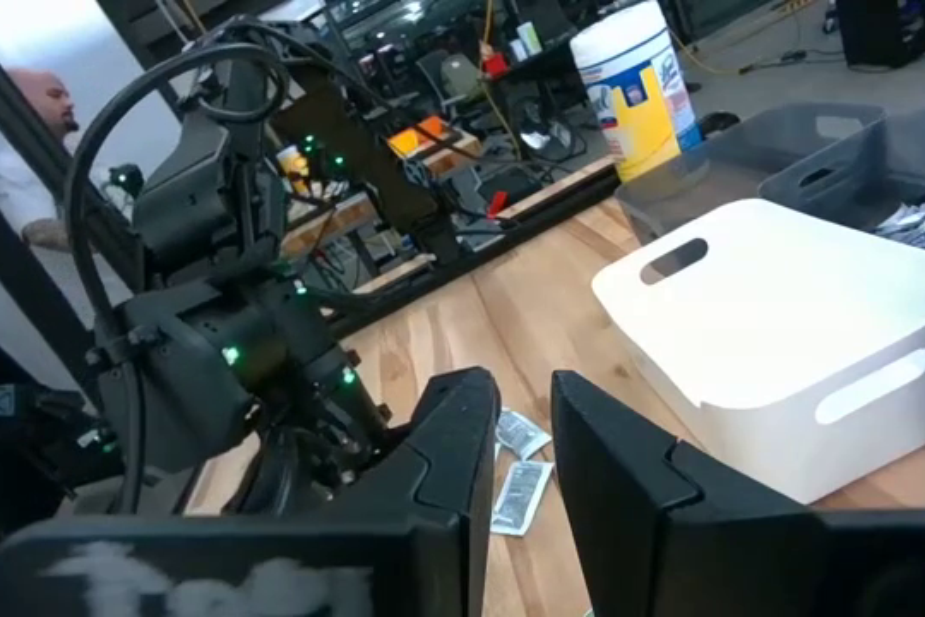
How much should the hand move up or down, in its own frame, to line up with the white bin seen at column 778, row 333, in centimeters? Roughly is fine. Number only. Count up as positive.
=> -10
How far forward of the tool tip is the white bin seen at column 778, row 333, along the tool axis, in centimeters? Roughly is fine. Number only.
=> 26
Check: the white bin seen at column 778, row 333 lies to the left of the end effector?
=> No
